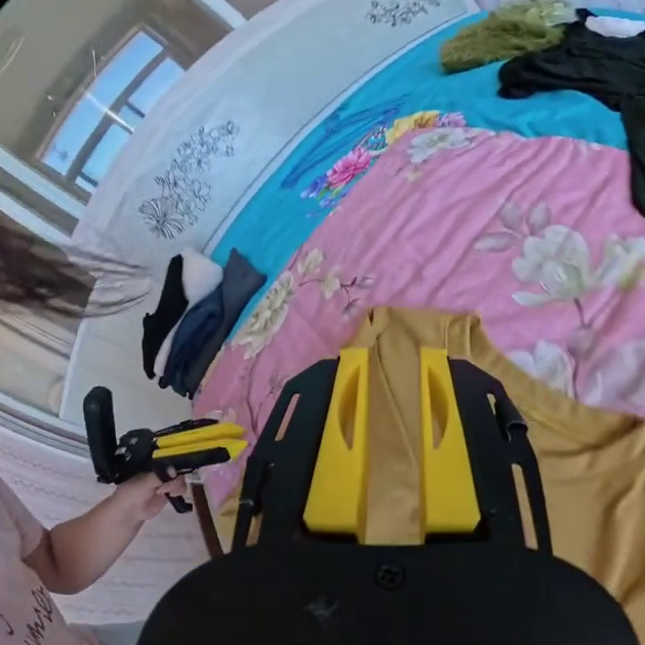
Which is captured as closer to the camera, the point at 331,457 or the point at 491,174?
the point at 331,457

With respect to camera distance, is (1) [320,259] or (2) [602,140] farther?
(1) [320,259]

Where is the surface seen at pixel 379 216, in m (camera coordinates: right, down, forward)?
(0.078, -0.155, 0.401)

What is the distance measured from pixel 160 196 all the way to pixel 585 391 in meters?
1.030

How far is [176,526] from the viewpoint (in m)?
1.137

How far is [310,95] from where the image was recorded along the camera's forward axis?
30.71 inches

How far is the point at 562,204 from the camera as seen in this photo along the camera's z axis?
210mm

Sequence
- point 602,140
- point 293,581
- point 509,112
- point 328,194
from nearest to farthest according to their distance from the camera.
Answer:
point 293,581 → point 602,140 → point 509,112 → point 328,194

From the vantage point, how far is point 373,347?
0.992ft

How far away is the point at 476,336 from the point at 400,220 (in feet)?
0.676

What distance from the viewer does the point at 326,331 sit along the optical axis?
0.377 metres

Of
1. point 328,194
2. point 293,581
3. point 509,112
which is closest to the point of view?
point 293,581

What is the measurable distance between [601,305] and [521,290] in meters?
0.073

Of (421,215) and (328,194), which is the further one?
(328,194)

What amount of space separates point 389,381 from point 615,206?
0.295 m

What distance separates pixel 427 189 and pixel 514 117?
20.3 centimetres

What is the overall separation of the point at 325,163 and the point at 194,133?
1.415 feet

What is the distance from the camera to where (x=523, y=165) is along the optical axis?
266 millimetres

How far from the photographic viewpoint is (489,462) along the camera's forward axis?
0.059 meters

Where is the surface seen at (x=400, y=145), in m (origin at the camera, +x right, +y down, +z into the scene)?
(0.126, -0.329, 0.463)

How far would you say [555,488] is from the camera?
0.445 ft

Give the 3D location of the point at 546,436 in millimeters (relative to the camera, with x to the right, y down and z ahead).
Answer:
(162, 83, 156)

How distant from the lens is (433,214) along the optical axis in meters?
0.327
